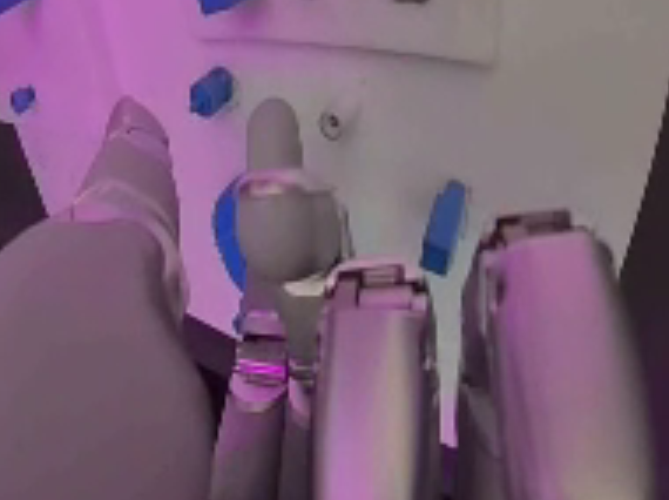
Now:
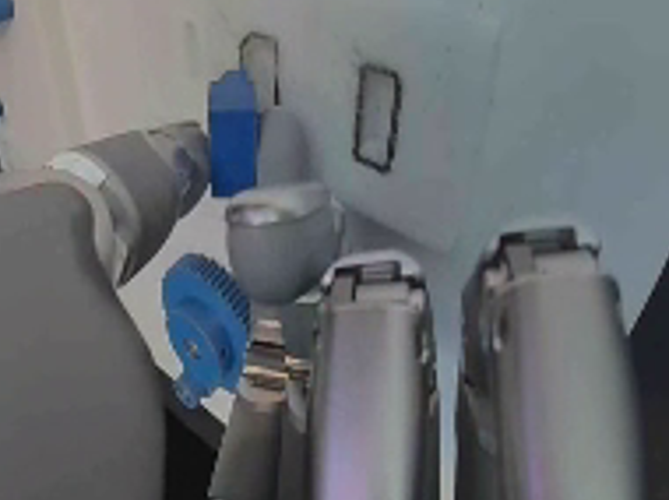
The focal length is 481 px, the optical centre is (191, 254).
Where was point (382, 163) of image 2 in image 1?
out of view
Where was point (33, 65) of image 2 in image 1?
[66, 31]
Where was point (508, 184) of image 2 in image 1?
out of view
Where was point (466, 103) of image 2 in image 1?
out of view
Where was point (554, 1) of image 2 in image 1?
out of view
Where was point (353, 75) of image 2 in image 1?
out of view
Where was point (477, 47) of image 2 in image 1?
out of view
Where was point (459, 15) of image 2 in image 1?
out of view
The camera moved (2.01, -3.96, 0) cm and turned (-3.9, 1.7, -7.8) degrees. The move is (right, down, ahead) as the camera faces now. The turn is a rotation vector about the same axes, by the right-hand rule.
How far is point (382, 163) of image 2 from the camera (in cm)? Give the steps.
Same point in image 1: out of view, so can't triangulate
Estimated depth ≈ 11.9 cm
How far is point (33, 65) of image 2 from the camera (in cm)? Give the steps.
Same point in image 1: (66, 31)
Lens distortion: too large to triangulate
Estimated depth ≈ 21.3 cm
